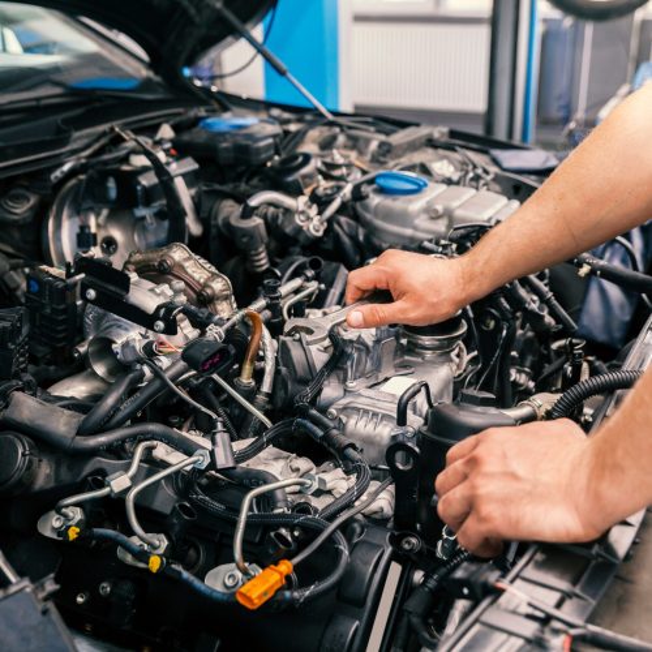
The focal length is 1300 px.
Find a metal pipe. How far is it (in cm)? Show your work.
Position in the image: (107, 488)
Opposite edges: (56, 511), (157, 445)
Size in the image = √((157 − 56)² + (511 − 445)²) = 121 px
True size ≈ 12.1 cm
Distance from the camera = focal length × true size ÷ size in the image = 1300 × 12.1 ÷ 121 = 130.0 cm
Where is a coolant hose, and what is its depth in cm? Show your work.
Position in the image: (593, 390)
Opposite edges: (550, 411), (642, 372)
Size in the image = √((642 − 550)² + (411 − 372)²) = 100 px
True size ≈ 9.9 cm
Distance from the camera = focal length × true size ÷ size in the image = 1300 × 9.9 ÷ 100 = 128.7 cm
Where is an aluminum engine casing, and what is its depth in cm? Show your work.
Position in the image: (374, 376)
Opposite edges: (283, 370), (454, 378)
Size in the image = √((454 − 283)² + (378 − 370)²) = 171 px
True size ≈ 19.3 cm
Distance from the camera = focal length × true size ÷ size in the image = 1300 × 19.3 ÷ 171 = 146.7 cm
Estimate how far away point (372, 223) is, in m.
1.762
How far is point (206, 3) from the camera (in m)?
2.013
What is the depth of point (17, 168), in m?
1.684
